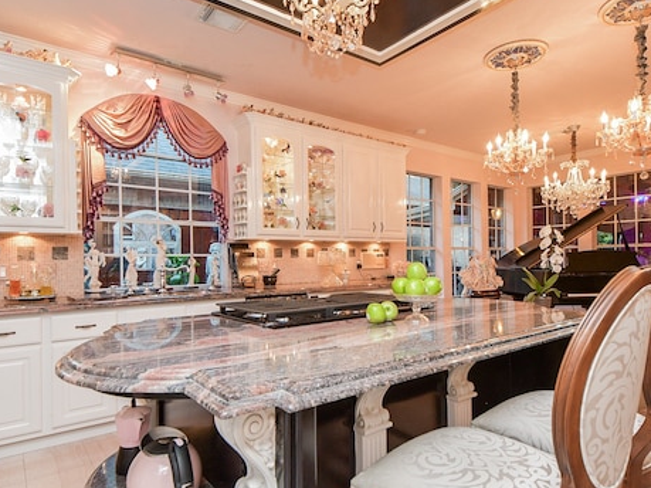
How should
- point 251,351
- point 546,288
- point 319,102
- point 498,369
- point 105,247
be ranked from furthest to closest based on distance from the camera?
point 319,102
point 105,247
point 546,288
point 498,369
point 251,351

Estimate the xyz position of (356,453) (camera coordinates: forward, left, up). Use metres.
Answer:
(1.22, -0.09, -0.62)

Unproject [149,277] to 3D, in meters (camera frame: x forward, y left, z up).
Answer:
(3.83, 1.64, -0.31)

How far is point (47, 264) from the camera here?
3.25 metres

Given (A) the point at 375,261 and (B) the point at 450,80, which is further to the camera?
(A) the point at 375,261

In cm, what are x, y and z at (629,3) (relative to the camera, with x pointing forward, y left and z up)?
(288, -197, 156)

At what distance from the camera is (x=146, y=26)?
303 centimetres

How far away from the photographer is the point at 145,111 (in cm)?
367

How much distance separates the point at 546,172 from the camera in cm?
720

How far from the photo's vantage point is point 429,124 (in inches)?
212

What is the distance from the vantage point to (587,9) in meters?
2.97

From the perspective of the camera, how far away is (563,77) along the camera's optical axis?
4.09m

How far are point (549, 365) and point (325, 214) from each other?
2.97 metres

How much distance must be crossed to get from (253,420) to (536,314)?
1.46m

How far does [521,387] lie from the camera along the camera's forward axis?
200 cm

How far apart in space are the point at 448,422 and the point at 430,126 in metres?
4.55

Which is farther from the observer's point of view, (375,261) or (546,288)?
(375,261)

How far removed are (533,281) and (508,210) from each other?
17.0 feet

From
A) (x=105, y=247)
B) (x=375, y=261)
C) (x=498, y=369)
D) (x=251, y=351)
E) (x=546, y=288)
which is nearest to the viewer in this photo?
(x=251, y=351)

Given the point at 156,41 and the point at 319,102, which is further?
the point at 319,102

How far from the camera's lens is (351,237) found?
15.8 ft

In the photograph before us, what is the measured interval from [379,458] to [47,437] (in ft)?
8.65

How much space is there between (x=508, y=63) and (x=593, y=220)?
9.29 ft
